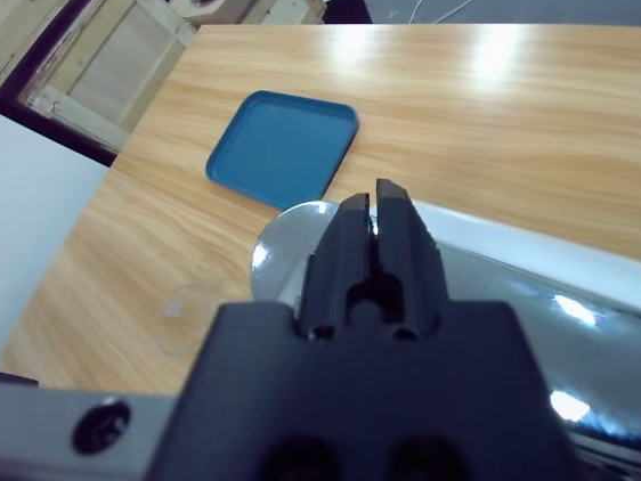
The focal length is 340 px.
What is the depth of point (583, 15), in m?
1.226
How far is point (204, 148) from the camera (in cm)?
55.0
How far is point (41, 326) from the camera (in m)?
0.563
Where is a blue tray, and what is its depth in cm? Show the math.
Location: (281, 149)
Endpoints: (255, 198), (305, 98)
Size in the image = sqrt((305 - 255)^2 + (198 - 98)^2) = 112 px
Physical size: about 16.0 cm
Depth = focal length * physical size / size in the image = 340 * 16.0 / 112 = 48.6 cm
